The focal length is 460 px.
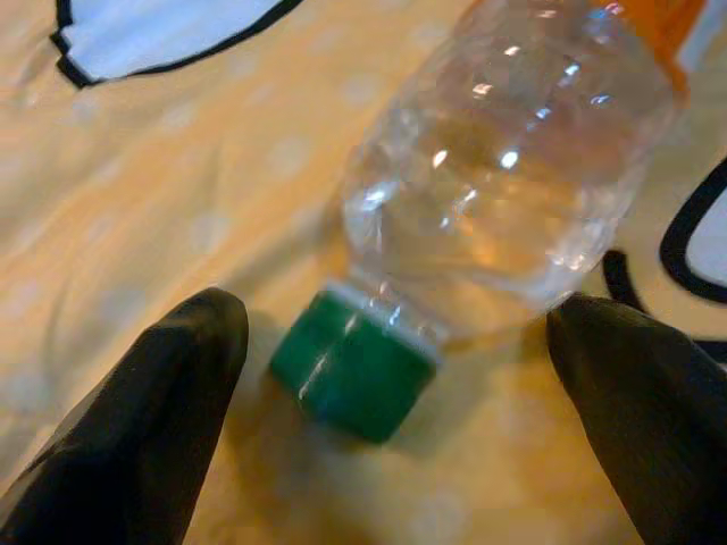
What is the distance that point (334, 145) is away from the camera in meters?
0.126

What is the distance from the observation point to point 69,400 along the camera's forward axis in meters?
0.103

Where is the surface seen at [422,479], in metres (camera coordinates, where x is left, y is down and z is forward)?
(-0.012, 0.040, 0.089)

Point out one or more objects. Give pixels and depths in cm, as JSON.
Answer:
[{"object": "green cap", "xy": [353, 366], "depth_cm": 8.9}]

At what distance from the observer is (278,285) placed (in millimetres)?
111

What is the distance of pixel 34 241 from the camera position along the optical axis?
12.7cm

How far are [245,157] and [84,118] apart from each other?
6.5cm

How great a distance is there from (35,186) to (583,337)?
152 mm

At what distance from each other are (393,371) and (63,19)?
0.645 ft

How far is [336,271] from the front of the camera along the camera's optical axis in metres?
0.108

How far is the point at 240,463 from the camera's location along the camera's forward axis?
9.4cm

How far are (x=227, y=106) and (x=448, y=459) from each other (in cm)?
11.7

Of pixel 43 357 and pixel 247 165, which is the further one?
pixel 247 165

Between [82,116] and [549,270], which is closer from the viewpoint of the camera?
[549,270]

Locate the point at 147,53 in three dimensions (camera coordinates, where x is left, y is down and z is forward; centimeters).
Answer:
(7.6, -7.7, 16.6)

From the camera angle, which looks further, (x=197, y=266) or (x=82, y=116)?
(x=82, y=116)

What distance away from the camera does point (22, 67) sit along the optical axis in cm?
17.4

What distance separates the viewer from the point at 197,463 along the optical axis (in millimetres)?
76
